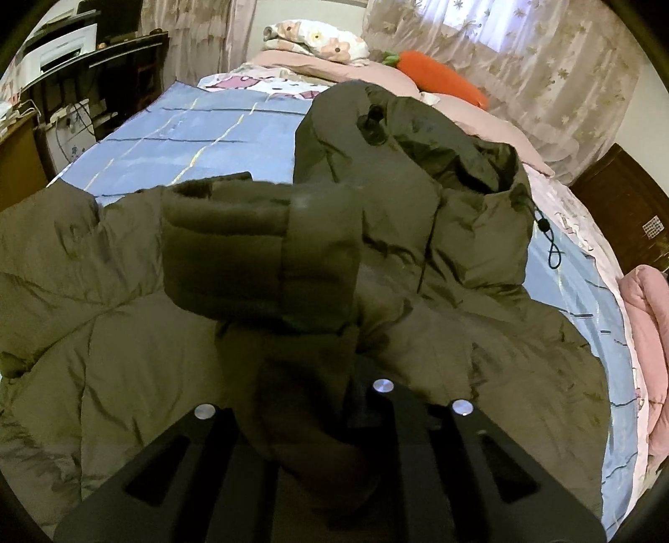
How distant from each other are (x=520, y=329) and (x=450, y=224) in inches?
5.17

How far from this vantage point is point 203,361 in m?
0.13

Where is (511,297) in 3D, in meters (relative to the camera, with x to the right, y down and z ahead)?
(0.196, 0.027, 0.229)

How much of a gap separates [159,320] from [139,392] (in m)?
0.05

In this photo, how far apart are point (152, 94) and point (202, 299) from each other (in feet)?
5.62

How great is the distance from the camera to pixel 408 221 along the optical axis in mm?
208

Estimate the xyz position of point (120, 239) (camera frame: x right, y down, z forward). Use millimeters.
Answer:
(-174, -27, 158)

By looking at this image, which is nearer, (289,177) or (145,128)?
(289,177)

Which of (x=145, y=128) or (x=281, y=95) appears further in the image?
(x=281, y=95)

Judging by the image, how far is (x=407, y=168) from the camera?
212 mm

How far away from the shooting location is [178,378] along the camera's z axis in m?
0.12

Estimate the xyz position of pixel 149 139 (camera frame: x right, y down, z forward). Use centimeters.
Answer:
(-31.0, -22.8, 31.3)

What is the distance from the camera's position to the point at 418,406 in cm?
7.0

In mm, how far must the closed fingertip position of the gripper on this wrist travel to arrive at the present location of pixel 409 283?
103

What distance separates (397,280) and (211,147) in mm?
315

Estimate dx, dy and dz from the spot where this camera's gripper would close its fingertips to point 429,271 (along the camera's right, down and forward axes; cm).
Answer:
(8.3, -3.8, 8.1)

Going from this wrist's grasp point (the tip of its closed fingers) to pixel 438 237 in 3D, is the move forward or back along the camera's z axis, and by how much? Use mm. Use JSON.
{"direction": "forward", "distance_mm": 77}

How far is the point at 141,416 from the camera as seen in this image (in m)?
0.10

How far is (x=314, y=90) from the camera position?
23.22 inches

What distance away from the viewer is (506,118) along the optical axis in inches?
37.19

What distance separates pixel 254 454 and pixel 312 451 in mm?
19

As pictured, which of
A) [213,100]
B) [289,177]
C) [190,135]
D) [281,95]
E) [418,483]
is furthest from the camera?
[281,95]

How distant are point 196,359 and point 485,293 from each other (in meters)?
0.24

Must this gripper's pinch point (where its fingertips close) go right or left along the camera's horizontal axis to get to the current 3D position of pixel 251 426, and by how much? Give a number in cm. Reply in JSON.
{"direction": "left", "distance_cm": 2.4}

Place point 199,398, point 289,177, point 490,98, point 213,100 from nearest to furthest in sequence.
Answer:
1. point 199,398
2. point 289,177
3. point 213,100
4. point 490,98

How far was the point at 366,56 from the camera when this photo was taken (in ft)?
2.30

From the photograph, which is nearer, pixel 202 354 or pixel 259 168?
pixel 202 354
